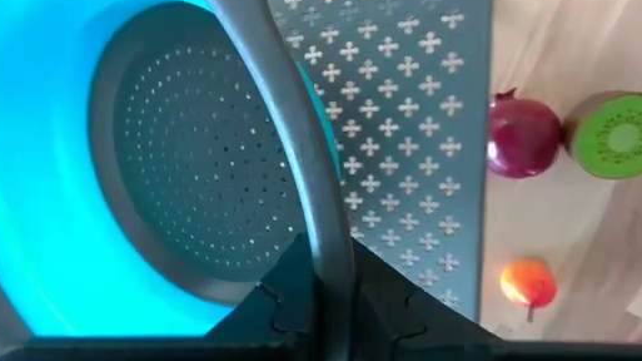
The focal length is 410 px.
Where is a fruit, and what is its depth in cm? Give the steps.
Position in the image: (524, 136)
Endpoints: (522, 176), (526, 99)
Span in the image = sqrt((526 - 522)**2 + (176 - 99)**2) = 77 px
Actual span ~ 4.5 cm
Depth = focal length * actual span / span in the image = 410 * 4.5 / 77 = 24.0 cm
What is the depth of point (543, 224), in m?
0.270
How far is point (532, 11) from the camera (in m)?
0.249
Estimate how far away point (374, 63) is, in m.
0.165
